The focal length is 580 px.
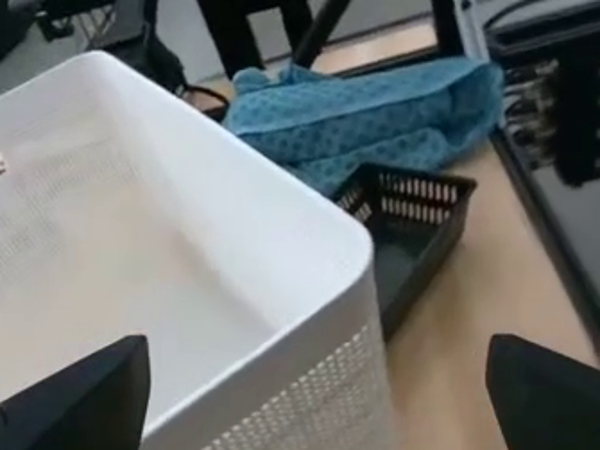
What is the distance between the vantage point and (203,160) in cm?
35.4

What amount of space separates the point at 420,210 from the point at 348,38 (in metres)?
0.388

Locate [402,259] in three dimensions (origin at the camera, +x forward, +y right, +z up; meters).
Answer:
(0.502, 0.086, -0.030)

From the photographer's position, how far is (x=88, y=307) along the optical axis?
1.715ft

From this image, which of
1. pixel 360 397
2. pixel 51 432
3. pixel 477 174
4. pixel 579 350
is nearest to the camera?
pixel 51 432

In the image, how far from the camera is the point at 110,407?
0.272ft

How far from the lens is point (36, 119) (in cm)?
43.7

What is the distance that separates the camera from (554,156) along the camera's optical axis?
73.9 centimetres

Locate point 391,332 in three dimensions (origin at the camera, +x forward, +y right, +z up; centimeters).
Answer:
(43.3, 6.7, -8.0)

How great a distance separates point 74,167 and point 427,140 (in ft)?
1.094

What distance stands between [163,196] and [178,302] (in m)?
0.099

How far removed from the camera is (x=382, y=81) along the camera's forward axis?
600 millimetres

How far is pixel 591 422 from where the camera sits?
7.8 centimetres

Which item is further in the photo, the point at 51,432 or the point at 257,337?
the point at 257,337

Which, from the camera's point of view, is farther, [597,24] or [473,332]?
[597,24]

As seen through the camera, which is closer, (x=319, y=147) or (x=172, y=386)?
(x=172, y=386)

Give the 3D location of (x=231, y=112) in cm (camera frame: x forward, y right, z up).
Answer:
(62.4, -7.4, 12.0)

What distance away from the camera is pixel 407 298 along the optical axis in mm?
439

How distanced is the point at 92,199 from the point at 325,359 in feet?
1.142

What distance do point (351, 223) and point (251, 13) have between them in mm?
755

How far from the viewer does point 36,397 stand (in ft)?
0.246

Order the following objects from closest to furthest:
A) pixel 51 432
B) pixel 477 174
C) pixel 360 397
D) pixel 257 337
pixel 51 432
pixel 360 397
pixel 257 337
pixel 477 174

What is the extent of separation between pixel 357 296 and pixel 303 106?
0.434 metres
